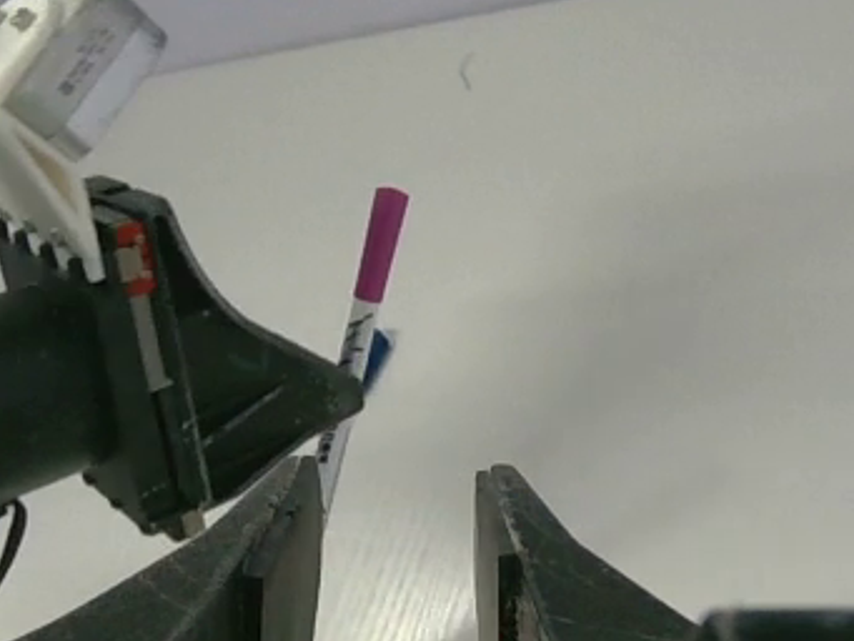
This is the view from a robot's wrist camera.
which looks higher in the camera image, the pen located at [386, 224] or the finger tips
the pen located at [386, 224]
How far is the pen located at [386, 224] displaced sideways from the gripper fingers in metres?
left: 0.016
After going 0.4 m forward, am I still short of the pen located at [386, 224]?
no
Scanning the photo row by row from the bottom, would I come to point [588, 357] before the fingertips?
no
